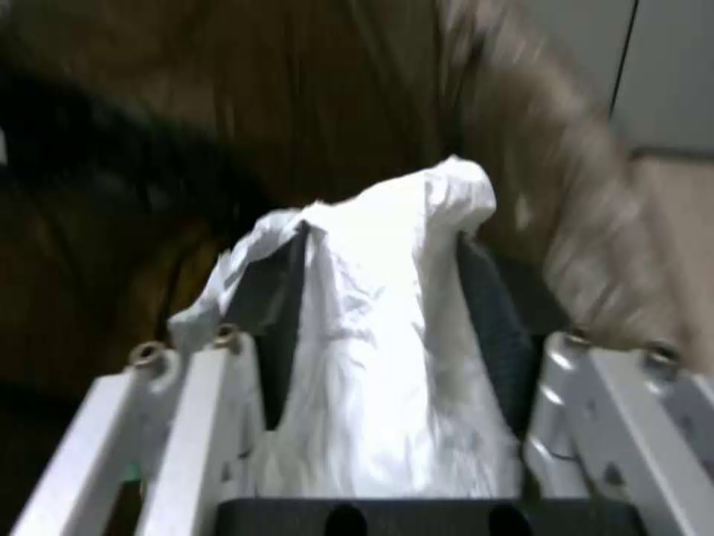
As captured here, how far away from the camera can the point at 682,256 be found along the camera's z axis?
59.0cm

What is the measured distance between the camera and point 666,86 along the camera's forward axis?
0.854 metres

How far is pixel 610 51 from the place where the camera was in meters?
0.873

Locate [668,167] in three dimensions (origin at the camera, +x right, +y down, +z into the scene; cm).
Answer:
(71.6, -17.6, 82.7)

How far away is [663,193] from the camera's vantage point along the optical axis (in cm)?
74.4

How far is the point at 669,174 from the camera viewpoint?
80.2cm

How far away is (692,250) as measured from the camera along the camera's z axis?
597 millimetres

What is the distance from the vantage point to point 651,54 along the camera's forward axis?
841 millimetres

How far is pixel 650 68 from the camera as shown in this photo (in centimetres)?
85.3

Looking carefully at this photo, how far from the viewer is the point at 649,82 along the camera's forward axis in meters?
0.863
